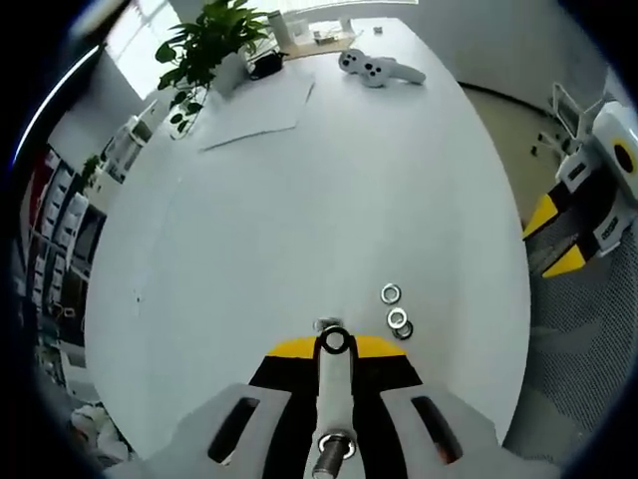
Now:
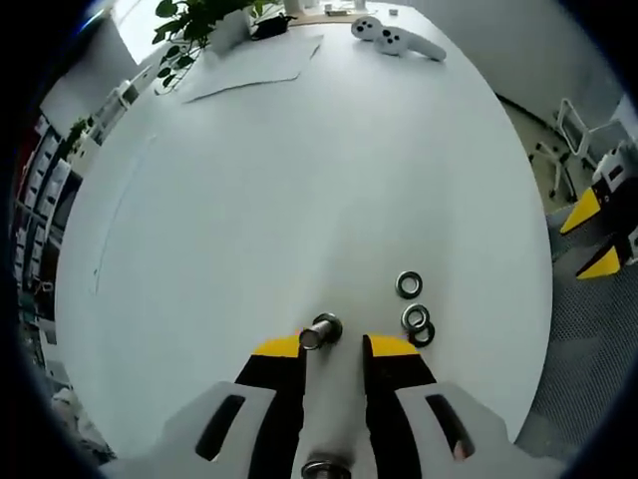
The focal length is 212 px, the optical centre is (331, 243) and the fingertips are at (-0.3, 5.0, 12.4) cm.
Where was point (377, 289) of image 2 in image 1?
[367, 299]
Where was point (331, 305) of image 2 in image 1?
[334, 313]
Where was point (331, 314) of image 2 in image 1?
[334, 320]
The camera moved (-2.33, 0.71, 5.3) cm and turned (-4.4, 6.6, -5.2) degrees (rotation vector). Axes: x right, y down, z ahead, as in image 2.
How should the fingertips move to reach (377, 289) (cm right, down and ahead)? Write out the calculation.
Same point in image 1: (367, 299)
Lens distortion: small
With the camera's turn undone = (367, 299) rotated by (4.4, -6.6, 5.2) degrees = (338, 283)
Parallax in x = 338 − 377 = -39 px
Pixels from centre = 338 − 331 = 7 px
Depth = (focal length × move right − pixels from centre × move ahead) / parallax = (212 × (-2.33) − 7 × 5.3) / (-39) = (-493.96 − 37.1) / (-39) = -531.06 / (-39) = 13.6 cm
Right of the camera ≈ 3.1 cm
Down from the camera ≈ 3.1 cm
From the fingertips = (right, down, depth) − fingertips = (3.1, 3.1, 13.6) − (-0.3, 5.0, 12.4) = (3.4, -1.9, 1.2) cm
Between the fingers? no
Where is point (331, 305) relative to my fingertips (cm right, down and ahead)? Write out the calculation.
Same point in image 1: (334, 313)
Lens distortion: small
With the camera's turn undone = (334, 313) rotated by (4.4, -6.6, 5.2) degrees = (304, 295)
Parallax in x = 304 − 331 = -27 px
Pixels from centre = 304 − 331 = -27 px
Depth = (focal length × move right − pixels from centre × move ahead) / parallax = (212 × (-2.33) − (-27) × 5.3) / (-27) = (-493.96 − (-143.1)) / (-27) = -350.86 / (-27) = 13.0 cm
Right of the camera ≈ 0.0 cm
Down from the camera ≈ 4.0 cm
From the fingertips = (right, down, depth) − fingertips = (0.0, 4.0, 13.0) − (-0.3, 5.0, 12.4) = (0.3, -1.0, 0.6) cm
Between the fingers? maybe
